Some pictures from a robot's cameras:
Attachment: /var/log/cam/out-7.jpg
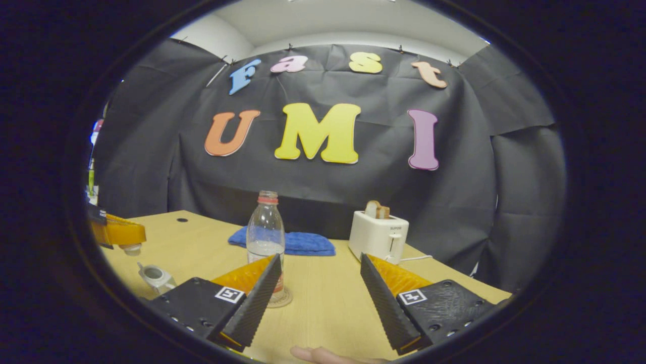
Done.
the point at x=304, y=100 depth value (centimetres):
68.2
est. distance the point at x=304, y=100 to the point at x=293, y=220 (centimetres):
63.6
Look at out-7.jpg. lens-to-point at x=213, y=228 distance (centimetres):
53.4
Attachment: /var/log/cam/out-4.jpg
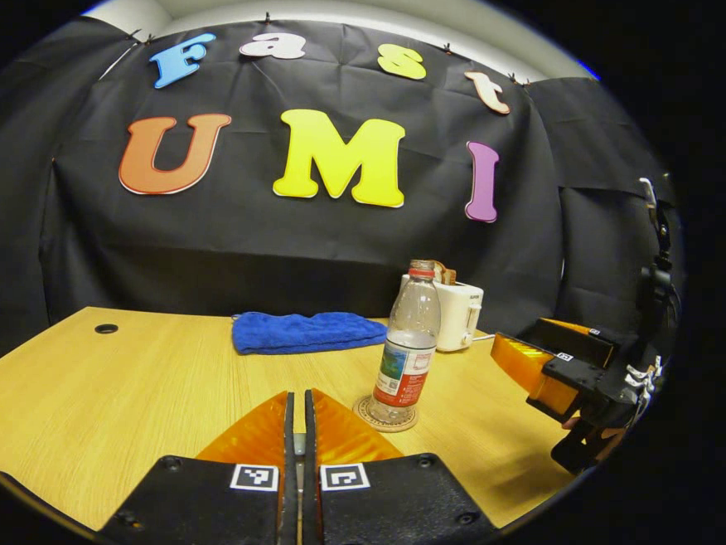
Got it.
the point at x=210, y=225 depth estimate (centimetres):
53.8
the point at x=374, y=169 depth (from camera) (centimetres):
65.6
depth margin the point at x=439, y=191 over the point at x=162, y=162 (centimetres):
23.8
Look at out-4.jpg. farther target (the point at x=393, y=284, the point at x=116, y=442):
point at x=393, y=284
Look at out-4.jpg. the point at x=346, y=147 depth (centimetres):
62.9
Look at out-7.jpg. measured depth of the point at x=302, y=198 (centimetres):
64.0
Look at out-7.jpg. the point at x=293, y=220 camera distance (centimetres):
65.3
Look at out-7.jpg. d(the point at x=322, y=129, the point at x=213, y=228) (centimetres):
66.8
